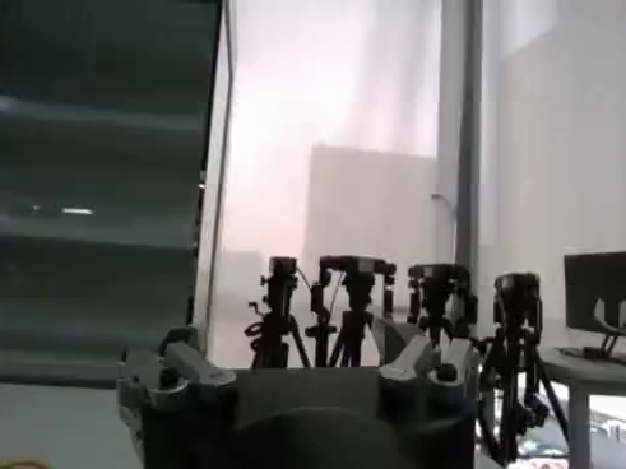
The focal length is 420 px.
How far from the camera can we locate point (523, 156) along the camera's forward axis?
199.4 centimetres

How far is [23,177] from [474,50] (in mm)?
1967

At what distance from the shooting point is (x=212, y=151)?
1.090 metres

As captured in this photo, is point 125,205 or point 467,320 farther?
point 125,205

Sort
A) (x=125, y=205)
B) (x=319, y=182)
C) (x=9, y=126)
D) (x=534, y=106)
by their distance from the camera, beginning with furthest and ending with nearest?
(x=534, y=106), (x=319, y=182), (x=125, y=205), (x=9, y=126)

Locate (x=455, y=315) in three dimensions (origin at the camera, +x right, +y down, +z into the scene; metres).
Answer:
(0.430, 0.246, 1.306)

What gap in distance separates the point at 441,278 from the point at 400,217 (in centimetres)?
54.2

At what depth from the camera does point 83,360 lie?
110.0 cm

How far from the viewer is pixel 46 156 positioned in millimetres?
1470

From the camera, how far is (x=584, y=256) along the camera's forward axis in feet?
5.984

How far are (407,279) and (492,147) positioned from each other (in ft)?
2.397

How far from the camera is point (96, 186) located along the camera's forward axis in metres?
1.484

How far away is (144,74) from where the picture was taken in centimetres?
156.4

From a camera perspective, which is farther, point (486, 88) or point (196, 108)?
point (486, 88)

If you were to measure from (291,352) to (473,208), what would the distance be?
3.494 feet

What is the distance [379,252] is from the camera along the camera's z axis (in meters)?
1.852

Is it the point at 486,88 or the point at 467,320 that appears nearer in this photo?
the point at 467,320

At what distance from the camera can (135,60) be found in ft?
5.013

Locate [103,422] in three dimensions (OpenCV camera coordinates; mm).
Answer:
(-270, 243, 521)

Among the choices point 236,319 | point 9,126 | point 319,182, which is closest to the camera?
point 9,126

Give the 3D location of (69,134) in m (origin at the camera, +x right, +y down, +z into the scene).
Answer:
(-0.766, -0.315, 1.279)

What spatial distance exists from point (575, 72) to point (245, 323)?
1914 millimetres

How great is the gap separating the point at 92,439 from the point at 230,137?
57.49 inches
